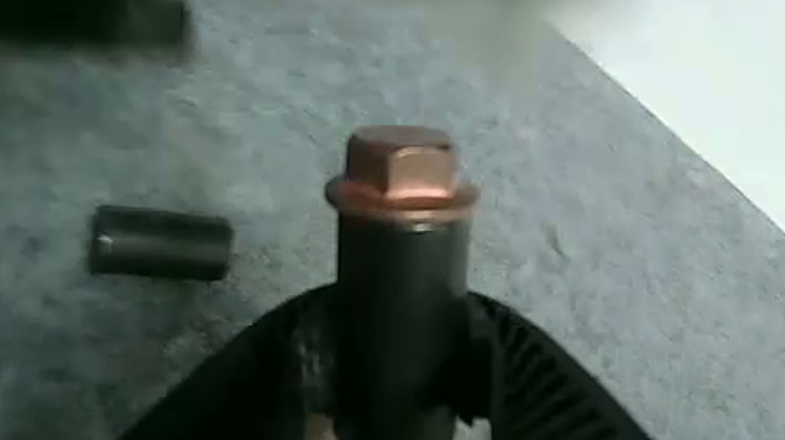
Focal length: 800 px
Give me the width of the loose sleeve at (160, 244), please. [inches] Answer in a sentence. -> A grasp on the loose sleeve at (160, 244) requires a jaw opening of about 0.7 inches.
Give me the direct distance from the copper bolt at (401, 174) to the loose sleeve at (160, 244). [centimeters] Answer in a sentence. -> In the real scene, the copper bolt at (401, 174) and the loose sleeve at (160, 244) are separated by 11.6 centimeters, point to point.
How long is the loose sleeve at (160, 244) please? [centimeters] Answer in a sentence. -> Measured along its longest side, the loose sleeve at (160, 244) is about 3.4 centimeters.
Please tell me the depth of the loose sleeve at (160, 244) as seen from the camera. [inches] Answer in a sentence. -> The loose sleeve at (160, 244) sits 8.0 inches from the camera.
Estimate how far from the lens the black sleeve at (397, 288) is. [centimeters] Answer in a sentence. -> The distance between the lens and the black sleeve at (397, 288) is 10.9 centimeters.
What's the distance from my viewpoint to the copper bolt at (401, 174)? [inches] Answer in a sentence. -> Measured from the camera, the copper bolt at (401, 174) is 4.3 inches away.
